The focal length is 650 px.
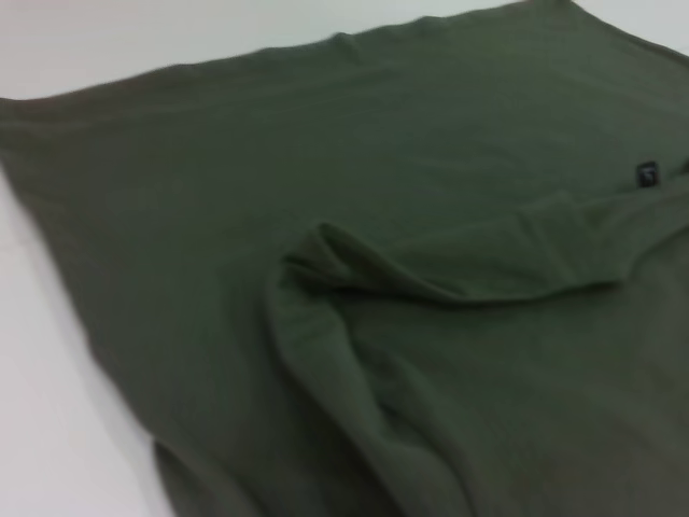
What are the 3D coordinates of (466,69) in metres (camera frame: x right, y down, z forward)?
(0.098, -0.146, 0.498)

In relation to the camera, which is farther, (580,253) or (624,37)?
(624,37)

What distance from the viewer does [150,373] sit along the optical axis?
0.863 ft

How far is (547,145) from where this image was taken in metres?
0.42

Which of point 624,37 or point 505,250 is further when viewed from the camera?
point 624,37

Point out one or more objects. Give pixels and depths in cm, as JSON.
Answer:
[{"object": "rumpled shirt", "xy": [377, 215], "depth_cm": 35.4}, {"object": "label", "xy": [646, 173], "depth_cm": 40.0}]

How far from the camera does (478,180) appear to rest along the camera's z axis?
386mm

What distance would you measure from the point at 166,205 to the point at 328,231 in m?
0.10

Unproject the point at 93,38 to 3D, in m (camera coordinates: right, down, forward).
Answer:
(-0.185, -0.170, 0.502)

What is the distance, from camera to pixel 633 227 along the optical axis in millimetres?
360

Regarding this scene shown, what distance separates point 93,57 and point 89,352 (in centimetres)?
28.5

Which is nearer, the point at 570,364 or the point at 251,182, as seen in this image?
the point at 570,364

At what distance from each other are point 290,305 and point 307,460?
0.07 metres

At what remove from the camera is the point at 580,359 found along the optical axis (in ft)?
0.93

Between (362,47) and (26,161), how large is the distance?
0.867 ft

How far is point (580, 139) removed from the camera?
0.43 metres

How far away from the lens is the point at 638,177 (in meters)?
0.40

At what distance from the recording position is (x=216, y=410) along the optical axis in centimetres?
25.0
